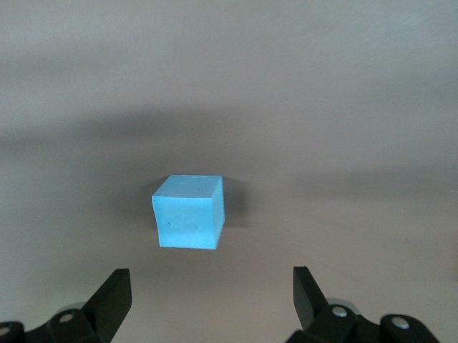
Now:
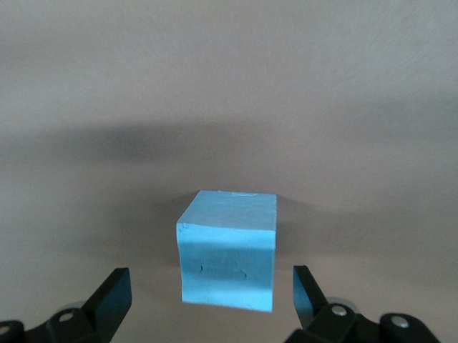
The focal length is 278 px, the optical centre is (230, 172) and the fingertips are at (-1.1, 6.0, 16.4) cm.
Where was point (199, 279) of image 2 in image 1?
[168, 230]
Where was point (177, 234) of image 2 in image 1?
[153, 203]
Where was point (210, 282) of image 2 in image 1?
[175, 232]
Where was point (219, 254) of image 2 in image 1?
[180, 214]
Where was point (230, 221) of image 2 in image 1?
[187, 194]
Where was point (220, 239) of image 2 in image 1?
[180, 205]
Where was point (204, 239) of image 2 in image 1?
[170, 205]
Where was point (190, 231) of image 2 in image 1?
[161, 200]
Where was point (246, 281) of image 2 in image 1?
[198, 230]
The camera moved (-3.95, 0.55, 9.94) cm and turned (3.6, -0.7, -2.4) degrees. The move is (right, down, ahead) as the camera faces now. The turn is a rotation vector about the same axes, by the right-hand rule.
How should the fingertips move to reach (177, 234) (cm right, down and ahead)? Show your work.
Match in image 1: (153, 203)
Lens distortion: small
Without the rotation = (153, 203) rotated by (-3.6, 0.7, 2.4) degrees = (154, 217)
Shift in x = 154 - 177 = -23 px
Pixels from centre = 154 - 230 = -76 px
Depth = (focal length × move right - pixels from centre × move ahead) / shift = (278 × (-3.95) - (-76) × 9.94) / (-23) = (-1098.1 - (-755.44)) / (-23) = -342.66 / (-23) = 14.9 cm
Right of the camera = (x - centre x) × depth / focal length = (177 - 230) × 14.9 / 278 = -2.8 cm
Down from the camera = (y - centre y) × depth / focal length = (234 - 172) × 14.9 / 278 = 3.3 cm
Offset = (right, down, depth) - fingertips = (-2.8, 3.3, 14.9) - (-1.1, 6.0, 16.4) = (-1.7, -2.7, -1.5) cm
Between the fingers? no
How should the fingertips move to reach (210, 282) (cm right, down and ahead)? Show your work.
Match in image 1: (175, 232)
Lens distortion: small
Without the rotation = (175, 232) rotated by (-3.6, 0.7, 2.4) degrees = (175, 248)
Shift in x = 175 - 210 = -35 px
Pixels from centre = 175 - 230 = -55 px
Depth = (focal length × move right - pixels from centre × move ahead) / shift = (278 × (-3.95) - (-55) × 9.94) / (-35) = (-1098.1 - (-546.7)) / (-35) = -551.4 / (-35) = 15.8 cm
Right of the camera = (x - centre x) × depth / focal length = (210 - 230) × 15.8 / 278 = -1.1 cm
Down from the camera = (y - centre y) × depth / focal length = (282 - 172) × 15.8 / 278 = 6.3 cm
Offset = (right, down, depth) - fingertips = (-1.1, 6.3, 15.8) - (-1.1, 6.0, 16.4) = (0.0, 0.3, -0.6) cm
Between the fingers? yes
